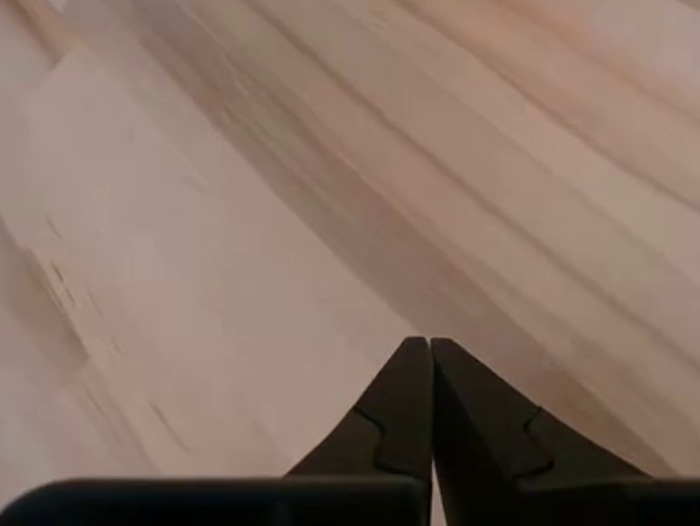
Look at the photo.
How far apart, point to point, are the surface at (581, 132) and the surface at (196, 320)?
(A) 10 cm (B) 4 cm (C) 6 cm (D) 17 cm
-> D
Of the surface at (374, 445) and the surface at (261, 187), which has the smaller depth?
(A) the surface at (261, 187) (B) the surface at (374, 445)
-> B
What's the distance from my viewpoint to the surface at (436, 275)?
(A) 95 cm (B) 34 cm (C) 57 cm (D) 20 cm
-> D
